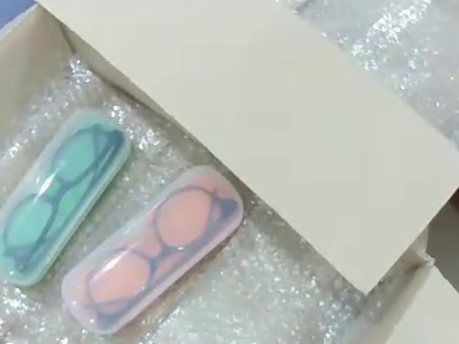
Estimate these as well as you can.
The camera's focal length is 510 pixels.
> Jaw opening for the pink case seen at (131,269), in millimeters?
The pink case seen at (131,269): about 64 mm.
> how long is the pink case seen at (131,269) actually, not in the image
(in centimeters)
around 17.4 cm
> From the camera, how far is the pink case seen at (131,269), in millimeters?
423 mm or so.
